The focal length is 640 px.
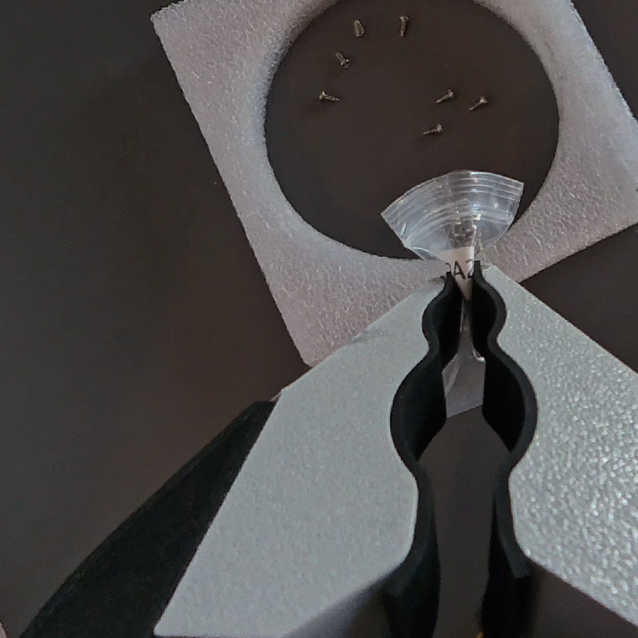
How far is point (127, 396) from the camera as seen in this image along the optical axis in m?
0.21

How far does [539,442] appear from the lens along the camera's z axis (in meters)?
0.08

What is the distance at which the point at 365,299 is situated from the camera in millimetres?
183

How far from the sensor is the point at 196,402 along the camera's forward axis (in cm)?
20.1

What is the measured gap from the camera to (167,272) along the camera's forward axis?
0.688ft

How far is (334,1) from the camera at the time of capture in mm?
209

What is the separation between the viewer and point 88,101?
8.86 inches

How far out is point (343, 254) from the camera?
0.19 metres

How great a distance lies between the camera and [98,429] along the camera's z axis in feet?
0.68
